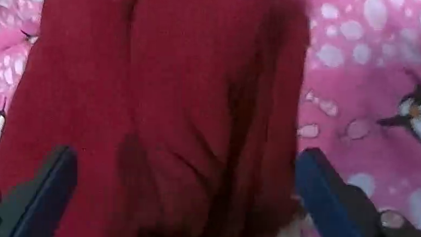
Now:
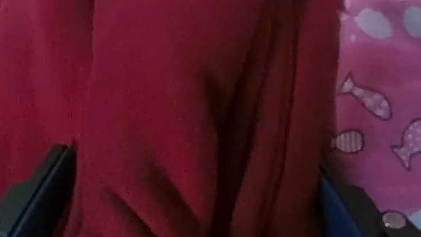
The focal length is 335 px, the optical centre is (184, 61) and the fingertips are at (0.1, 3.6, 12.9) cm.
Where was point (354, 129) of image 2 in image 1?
[313, 123]
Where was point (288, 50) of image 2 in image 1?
[269, 74]
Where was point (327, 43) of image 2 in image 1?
[297, 69]
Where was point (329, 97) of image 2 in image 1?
[296, 104]
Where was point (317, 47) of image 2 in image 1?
[289, 71]
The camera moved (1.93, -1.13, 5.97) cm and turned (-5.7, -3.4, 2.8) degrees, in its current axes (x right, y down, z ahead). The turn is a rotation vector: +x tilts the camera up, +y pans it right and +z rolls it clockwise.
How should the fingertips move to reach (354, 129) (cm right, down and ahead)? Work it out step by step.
Match in image 1: (313, 123)
Lens distortion: noticeable, but triangulation still works here
Corrected for the turn = (313, 123) rotated by (5.7, 3.4, -2.8) degrees = (337, 83)
Shift in y = 83 - 129 = -46 px
Pixels from centre = 83 - 61 = 22 px
Depth = (focal length * move down - pixels from centre * move ahead) / shift = (335 * (-1.13) - 22 * 5.97) / (-46) = (-378.55 - 131.34) / (-46) = -509.89 / (-46) = 11.1 cm
Right of the camera: about 6.3 cm
Down from the camera: about 2.6 cm
From the fingertips = (right, down, depth) - fingertips = (6.3, 2.6, 11.1) - (0.1, 3.6, 12.9) = (6.2, -1.0, -1.8) cm
Between the fingers? no
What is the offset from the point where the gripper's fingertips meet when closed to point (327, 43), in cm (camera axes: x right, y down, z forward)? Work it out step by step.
Match in image 1: (297, 69)
Lens distortion: too large to triangulate
Estimated depth: about 12.8 cm
Right of the camera: about 5.9 cm
Down from the camera: about -0.7 cm
From the fingertips = (right, down, depth) - fingertips = (5.9, -0.7, 12.8) - (0.1, 3.6, 12.9) = (5.8, -4.3, -0.1) cm
Between the fingers? no
